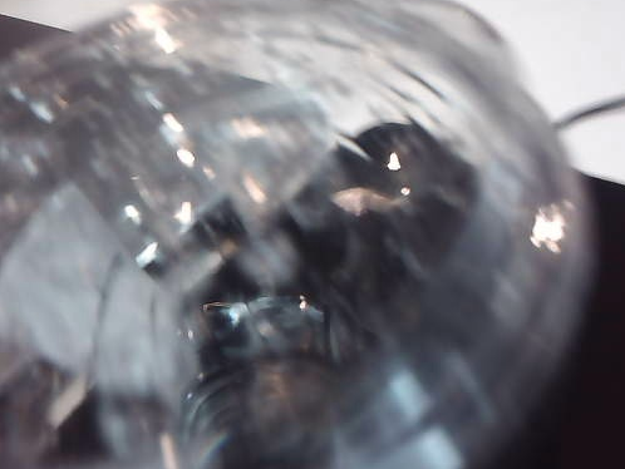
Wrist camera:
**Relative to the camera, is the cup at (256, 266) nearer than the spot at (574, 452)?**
Nope

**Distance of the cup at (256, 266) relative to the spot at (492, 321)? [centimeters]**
Roughly 7.8 centimeters.

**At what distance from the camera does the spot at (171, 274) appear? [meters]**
Maybe 0.199 meters.

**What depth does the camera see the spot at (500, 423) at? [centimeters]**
Roughly 15.0 centimeters from the viewpoint.

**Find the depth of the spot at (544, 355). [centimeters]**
Maybe 16.3 centimeters.

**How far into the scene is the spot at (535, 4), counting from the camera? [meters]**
Roughly 0.314 meters.

